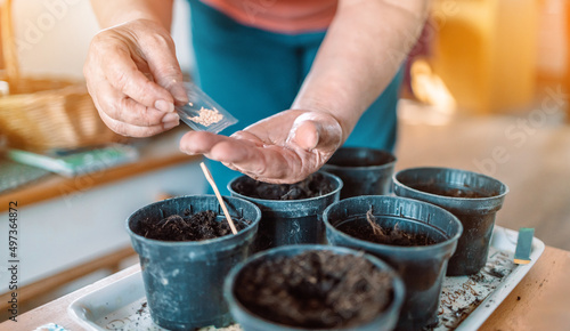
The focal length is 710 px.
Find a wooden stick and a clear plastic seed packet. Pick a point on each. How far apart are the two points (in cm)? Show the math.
Wooden stick: pixel (218, 195), depth ≈ 65.8 cm
Clear plastic seed packet: pixel (203, 112), depth ≈ 72.1 cm
Difference across the image ≈ 8.5 cm
Depth difference = 72.1 − 65.8 = 6.3 cm
Total distance = √(difference across the image² + depth difference²) = √(8.5² + 6.3²) = 10.6 cm
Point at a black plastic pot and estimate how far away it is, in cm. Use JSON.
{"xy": [459, 208], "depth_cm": 69.2}
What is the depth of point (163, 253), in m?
0.60
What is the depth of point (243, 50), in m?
0.95
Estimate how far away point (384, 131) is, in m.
0.99
